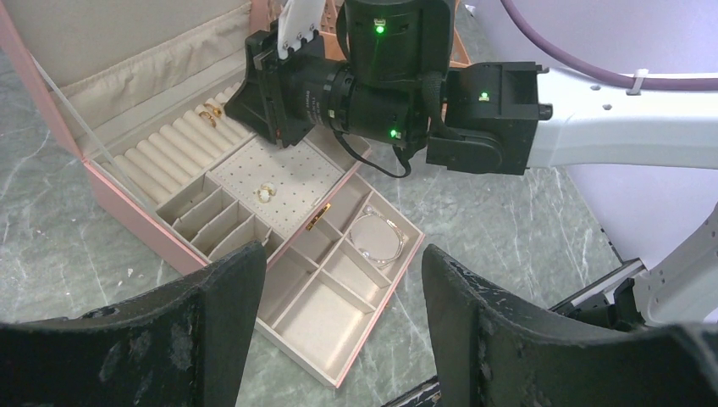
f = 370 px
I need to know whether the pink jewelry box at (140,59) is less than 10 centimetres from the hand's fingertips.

Nope.

